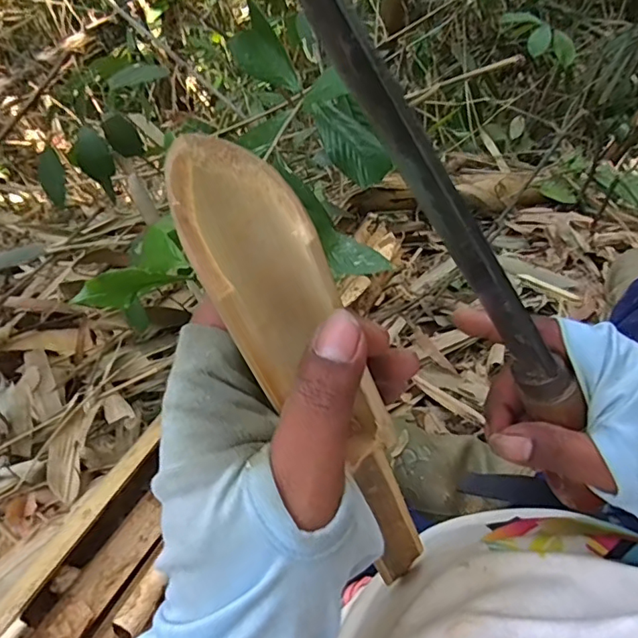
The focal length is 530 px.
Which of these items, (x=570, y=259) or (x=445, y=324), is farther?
(x=570, y=259)

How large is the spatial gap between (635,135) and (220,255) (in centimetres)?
268.2

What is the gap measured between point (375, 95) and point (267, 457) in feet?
6.755

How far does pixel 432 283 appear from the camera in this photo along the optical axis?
2.941 ft

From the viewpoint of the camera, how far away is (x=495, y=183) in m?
1.188

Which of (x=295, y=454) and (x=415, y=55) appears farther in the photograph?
(x=415, y=55)

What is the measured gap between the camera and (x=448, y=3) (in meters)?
2.066

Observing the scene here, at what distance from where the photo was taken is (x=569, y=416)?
26.7 centimetres

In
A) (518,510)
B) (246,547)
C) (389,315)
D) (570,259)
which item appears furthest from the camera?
(570,259)

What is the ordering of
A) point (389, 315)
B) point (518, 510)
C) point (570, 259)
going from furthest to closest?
point (570, 259) > point (389, 315) > point (518, 510)

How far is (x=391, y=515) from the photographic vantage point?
0.985ft

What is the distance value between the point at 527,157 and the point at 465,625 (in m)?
2.040

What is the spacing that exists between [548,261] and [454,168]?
368 millimetres

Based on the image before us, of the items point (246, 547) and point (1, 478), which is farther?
point (1, 478)

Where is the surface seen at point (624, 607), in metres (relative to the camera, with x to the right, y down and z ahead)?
(0.152, 0.143, 0.265)

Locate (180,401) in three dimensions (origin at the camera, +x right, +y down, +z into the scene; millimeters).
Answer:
(-47, 28, 180)

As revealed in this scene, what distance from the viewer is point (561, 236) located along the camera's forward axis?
1.068 m

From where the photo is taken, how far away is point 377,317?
2.762ft

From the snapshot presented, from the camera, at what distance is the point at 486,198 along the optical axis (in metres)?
1.143

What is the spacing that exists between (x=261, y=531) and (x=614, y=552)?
23.9 centimetres

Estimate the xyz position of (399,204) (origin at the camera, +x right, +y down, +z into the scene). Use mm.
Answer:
(150, -216, 1003)

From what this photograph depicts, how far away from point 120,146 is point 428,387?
535 mm

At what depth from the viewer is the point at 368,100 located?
2017mm
